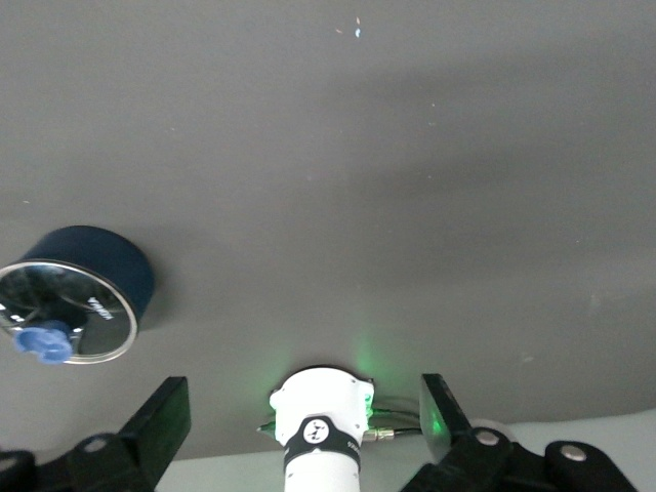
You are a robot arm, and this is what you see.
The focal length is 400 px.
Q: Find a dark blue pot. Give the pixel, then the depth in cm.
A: column 88, row 292, 47.3 cm
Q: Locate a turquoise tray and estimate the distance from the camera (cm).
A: Turquoise tray not found.
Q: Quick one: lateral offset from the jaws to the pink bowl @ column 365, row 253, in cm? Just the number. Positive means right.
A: Not visible.
